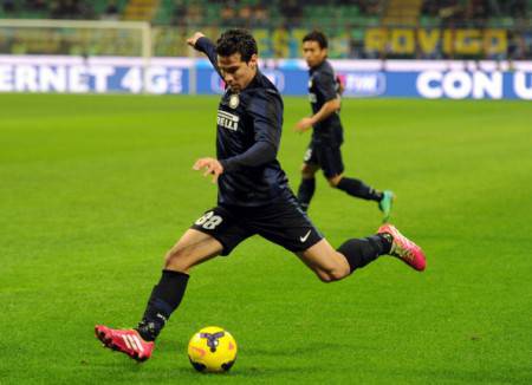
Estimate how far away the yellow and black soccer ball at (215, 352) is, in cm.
1409.4
